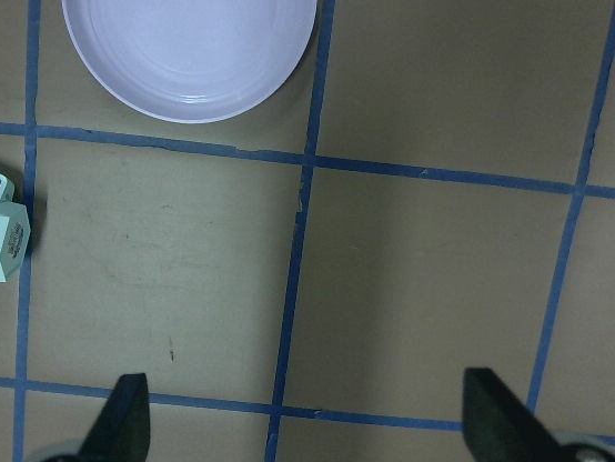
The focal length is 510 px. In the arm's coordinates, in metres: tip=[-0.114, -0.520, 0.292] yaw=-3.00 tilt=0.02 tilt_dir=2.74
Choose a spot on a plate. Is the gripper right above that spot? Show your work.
Plate: at (189, 20)
Where the gripper would land: (274, 220)
Gap right in the image ≈ -0.069 m
Gap up in the image ≈ 0.171 m
Image right, in the arm's axes = (cos(yaw), sin(yaw)) = (cos(-3.00), sin(-3.00)) = (-0.990, -0.141)
Image up, in the arm's axes = (-sin(yaw), cos(yaw)) = (0.141, -0.990)
Move = gap right × image right + gap up × image up = -0.069 × (-0.990, -0.141) + 0.171 × (0.141, -0.990) = (0.092, -0.160) m
Target = tip + move = (-0.114, -0.520) + (0.092, -0.160) = (-0.022, -0.680) m
Length of the move = √(0.092² + (-0.160)²) = 0.185 m
Lined up (within 0.02 m)? 0.185 ≥ 0.02, so no
